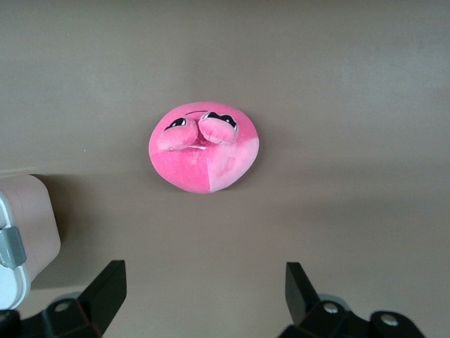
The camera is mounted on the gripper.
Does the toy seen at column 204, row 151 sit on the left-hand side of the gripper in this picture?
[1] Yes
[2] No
[1]
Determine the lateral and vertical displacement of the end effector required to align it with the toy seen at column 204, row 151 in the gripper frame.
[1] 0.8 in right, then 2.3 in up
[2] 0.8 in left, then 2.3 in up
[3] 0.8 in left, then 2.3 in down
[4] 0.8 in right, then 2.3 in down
[2]
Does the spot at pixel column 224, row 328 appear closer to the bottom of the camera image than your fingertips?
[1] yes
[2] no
[1]
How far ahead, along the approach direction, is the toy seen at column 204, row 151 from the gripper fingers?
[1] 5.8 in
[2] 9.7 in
[2]
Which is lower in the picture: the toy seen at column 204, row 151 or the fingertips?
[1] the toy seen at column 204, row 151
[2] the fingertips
[2]
